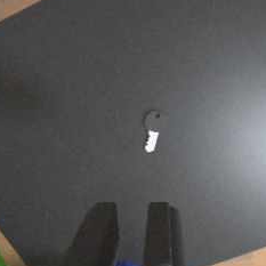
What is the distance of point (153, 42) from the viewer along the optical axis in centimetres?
20.3

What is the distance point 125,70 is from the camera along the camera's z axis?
210mm

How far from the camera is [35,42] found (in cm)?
21.3

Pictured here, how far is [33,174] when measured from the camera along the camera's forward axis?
0.241 metres

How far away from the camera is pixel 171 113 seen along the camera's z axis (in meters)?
0.215

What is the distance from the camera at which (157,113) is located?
216mm

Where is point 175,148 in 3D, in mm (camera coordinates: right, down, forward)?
(40, 15, 222)

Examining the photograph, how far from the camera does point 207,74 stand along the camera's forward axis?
0.670ft

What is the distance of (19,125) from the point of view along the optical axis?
231mm
